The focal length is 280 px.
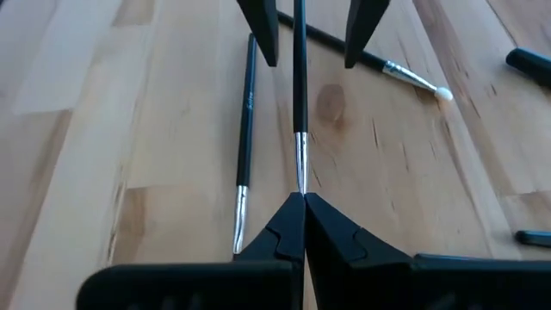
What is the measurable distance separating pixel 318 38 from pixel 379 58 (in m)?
0.040

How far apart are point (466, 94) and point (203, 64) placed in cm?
15.3

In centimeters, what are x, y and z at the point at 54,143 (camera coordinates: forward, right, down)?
(15.9, -13.0, -0.7)

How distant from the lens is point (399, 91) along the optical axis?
15.3 cm

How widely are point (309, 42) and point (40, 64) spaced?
0.185m

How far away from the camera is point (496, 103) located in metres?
0.144

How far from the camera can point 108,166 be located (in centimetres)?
14.9

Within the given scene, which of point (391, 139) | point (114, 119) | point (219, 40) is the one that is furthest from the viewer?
point (219, 40)

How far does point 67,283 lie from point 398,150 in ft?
0.541

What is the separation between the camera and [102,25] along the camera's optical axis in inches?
7.99

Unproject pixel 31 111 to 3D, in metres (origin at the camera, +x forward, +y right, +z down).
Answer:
(0.171, -0.155, -0.027)

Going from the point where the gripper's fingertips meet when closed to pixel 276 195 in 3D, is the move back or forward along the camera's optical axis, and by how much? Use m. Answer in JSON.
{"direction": "forward", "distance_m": 0.024}

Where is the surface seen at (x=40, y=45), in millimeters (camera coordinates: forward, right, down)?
(199, -174, -79)

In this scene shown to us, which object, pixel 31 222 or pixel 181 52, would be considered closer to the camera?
pixel 31 222

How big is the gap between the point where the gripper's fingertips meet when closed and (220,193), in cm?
4.8

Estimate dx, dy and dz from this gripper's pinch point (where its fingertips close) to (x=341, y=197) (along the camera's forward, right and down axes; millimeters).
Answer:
(20, 17, 1)

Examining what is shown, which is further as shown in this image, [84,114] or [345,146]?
[84,114]

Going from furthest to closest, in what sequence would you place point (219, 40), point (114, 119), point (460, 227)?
point (219, 40) → point (114, 119) → point (460, 227)

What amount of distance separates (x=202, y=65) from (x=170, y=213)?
0.095 m

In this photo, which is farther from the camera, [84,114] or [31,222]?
[84,114]

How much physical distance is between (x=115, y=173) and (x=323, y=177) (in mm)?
108

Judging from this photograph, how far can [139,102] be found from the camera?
167 mm

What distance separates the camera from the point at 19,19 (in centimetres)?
21.5

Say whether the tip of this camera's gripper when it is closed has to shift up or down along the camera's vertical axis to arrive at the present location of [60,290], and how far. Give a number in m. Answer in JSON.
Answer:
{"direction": "down", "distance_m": 0.041}

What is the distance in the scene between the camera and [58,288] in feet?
0.403

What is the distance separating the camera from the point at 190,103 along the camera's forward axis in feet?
0.534

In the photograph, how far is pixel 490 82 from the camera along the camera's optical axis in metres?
0.150
